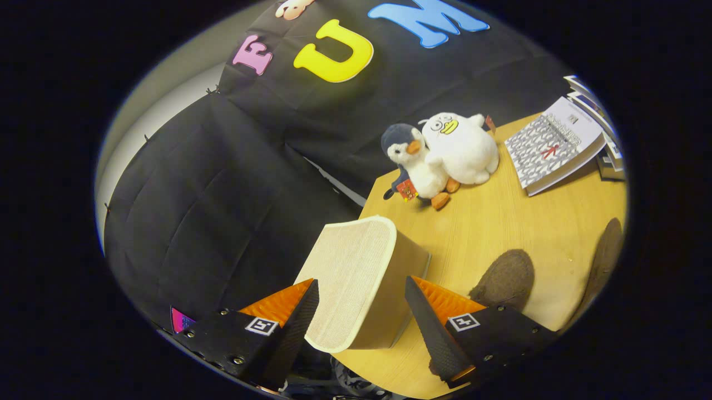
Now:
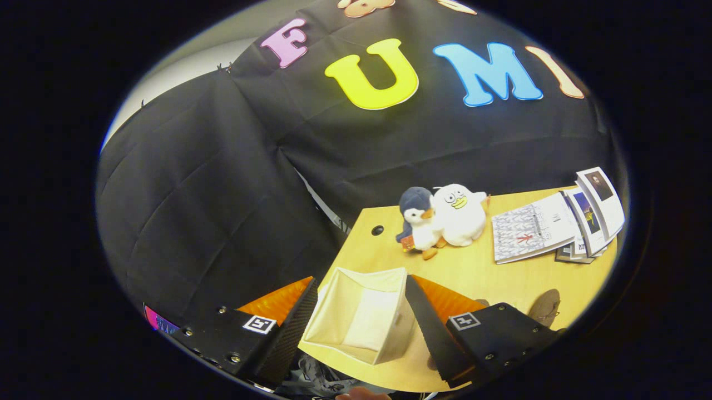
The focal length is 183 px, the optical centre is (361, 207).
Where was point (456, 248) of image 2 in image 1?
[473, 188]
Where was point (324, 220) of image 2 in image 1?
[347, 202]
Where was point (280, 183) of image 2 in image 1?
[293, 174]
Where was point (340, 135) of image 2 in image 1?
[330, 113]
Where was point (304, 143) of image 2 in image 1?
[303, 131]
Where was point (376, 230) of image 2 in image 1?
[388, 194]
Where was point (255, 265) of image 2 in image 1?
[281, 255]
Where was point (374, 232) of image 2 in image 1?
[385, 197]
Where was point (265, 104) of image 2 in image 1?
[259, 109]
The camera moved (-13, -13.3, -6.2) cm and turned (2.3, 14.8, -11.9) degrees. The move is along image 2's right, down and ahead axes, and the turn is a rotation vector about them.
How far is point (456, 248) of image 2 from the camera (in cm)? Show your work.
Match in image 1: (473, 188)
Lens distortion: too large to triangulate
Depth: about 49.9 cm
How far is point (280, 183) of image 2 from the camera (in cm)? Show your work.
Match in image 1: (293, 174)
Lens distortion: too large to triangulate
Depth: about 93.1 cm
